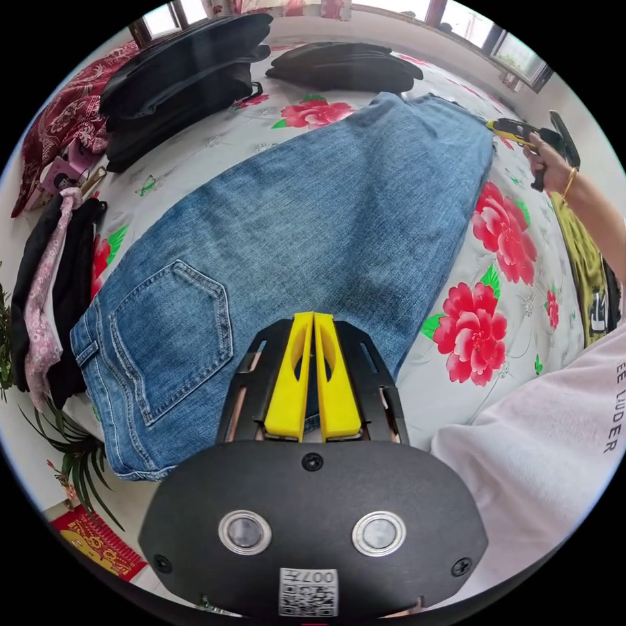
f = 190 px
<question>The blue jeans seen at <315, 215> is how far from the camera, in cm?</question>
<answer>17.7 centimetres.</answer>
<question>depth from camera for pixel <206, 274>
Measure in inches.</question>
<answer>6.9 inches.</answer>
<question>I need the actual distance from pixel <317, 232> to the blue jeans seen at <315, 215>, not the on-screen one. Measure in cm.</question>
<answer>2.0 centimetres.</answer>
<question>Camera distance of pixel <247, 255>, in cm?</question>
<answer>17.5 centimetres.</answer>
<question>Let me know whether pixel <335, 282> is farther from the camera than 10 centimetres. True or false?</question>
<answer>True.</answer>
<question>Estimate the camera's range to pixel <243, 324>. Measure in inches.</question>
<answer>6.6 inches.</answer>
